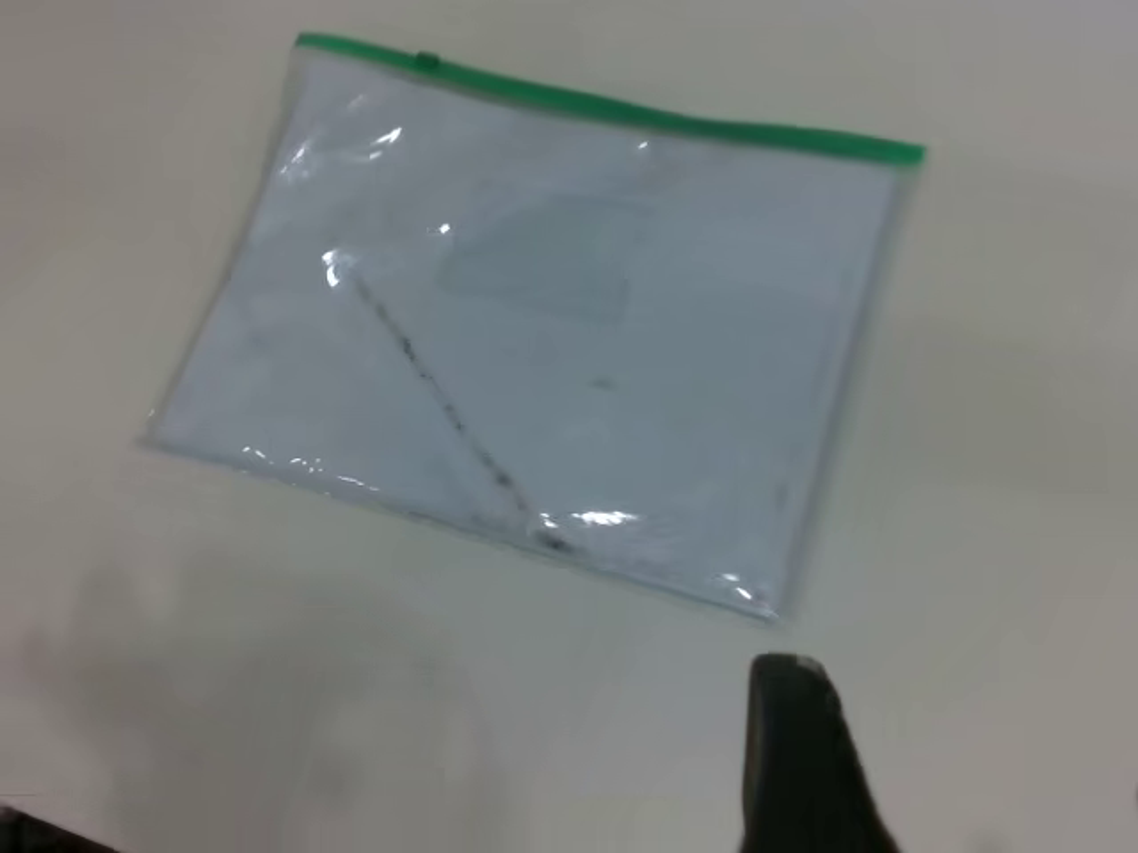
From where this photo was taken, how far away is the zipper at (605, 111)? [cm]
Its depth is about 53.4 cm.
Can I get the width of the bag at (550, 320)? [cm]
30.5 cm or so.
